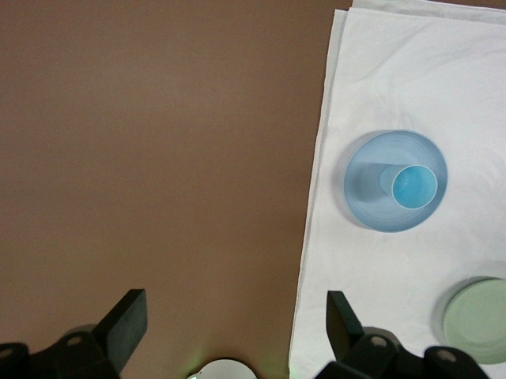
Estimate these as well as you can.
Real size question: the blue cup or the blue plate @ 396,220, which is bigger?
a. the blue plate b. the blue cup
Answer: a
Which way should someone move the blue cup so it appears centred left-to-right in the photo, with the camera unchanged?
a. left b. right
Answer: a
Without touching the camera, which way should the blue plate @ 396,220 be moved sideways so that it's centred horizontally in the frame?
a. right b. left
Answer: b
